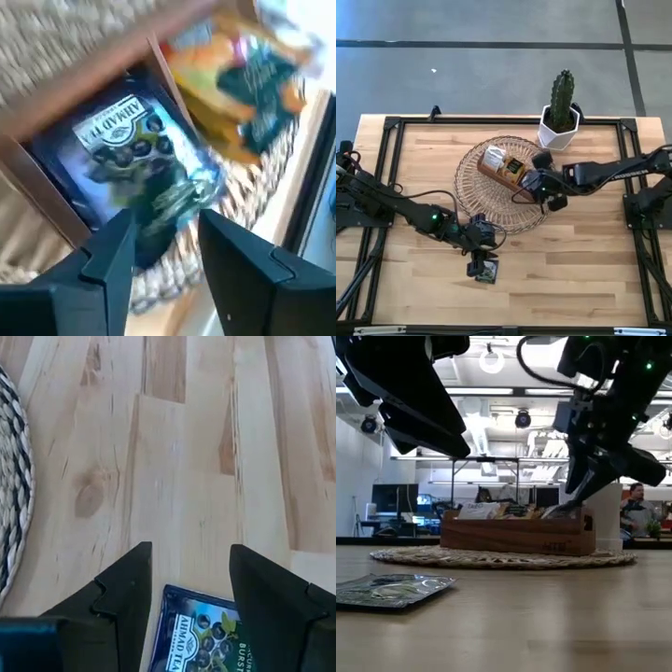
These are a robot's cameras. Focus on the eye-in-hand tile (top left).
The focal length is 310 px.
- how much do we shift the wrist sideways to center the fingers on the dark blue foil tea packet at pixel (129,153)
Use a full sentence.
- The side offset from the fingertips to the dark blue foil tea packet at pixel (129,153) works out to 17 mm to the left.
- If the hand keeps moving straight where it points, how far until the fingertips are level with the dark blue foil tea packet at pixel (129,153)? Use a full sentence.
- The forward offset of the dark blue foil tea packet at pixel (129,153) from the gripper's fingertips along the gripper's pointing direction is 31 mm.
